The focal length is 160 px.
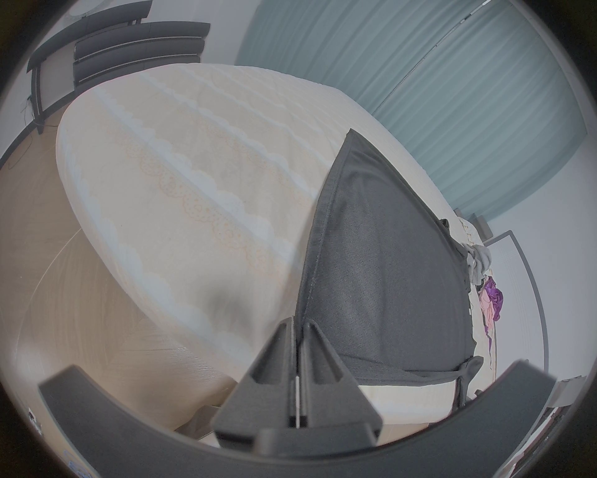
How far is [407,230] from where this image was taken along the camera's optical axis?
24.6 cm

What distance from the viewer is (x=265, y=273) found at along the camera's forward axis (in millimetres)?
109

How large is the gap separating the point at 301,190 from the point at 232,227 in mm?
83

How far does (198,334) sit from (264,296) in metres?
0.048

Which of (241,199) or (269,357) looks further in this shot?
(241,199)

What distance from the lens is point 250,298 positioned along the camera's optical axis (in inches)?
3.83

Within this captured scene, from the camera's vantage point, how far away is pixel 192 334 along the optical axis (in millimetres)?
78

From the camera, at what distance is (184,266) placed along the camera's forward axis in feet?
0.283

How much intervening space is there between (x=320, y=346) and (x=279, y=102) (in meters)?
0.363

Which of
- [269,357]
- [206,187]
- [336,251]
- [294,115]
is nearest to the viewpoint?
[269,357]

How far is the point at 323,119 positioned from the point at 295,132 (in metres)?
0.150

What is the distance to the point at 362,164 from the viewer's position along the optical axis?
0.262 meters

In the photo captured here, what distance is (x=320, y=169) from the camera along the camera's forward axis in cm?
19.6

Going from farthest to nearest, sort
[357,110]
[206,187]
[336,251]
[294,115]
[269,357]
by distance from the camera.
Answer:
[357,110]
[294,115]
[336,251]
[206,187]
[269,357]

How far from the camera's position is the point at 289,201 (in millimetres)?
145

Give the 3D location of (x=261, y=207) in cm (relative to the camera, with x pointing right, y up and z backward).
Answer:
(-2.9, 2.6, -12.8)

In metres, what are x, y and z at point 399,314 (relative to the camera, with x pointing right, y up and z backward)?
(0.113, -0.084, -0.151)

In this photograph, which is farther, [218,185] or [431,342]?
[431,342]

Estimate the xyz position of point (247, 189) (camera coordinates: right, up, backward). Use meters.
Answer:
(-0.042, 0.041, -0.128)

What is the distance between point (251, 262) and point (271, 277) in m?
0.017

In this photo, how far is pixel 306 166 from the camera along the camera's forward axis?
0.184m

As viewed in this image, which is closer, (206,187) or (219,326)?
(219,326)

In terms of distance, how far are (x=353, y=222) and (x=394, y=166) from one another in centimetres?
38.8
